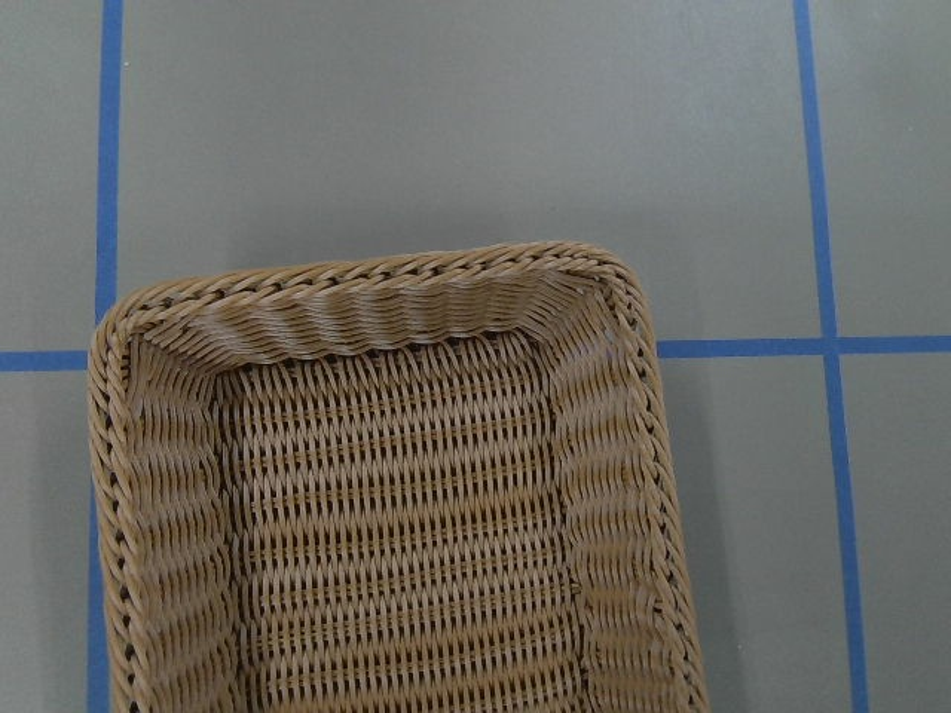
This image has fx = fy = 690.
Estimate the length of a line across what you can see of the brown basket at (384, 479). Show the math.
Actual span ~ 24.7 cm
Opposite edges: (99, 519), (671, 472)
Span in pixels = sqrt((671 - 99)**2 + (519 - 472)**2) = 574 px
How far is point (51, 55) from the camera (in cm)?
36.9
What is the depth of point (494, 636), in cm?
35.0
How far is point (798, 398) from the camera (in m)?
0.401
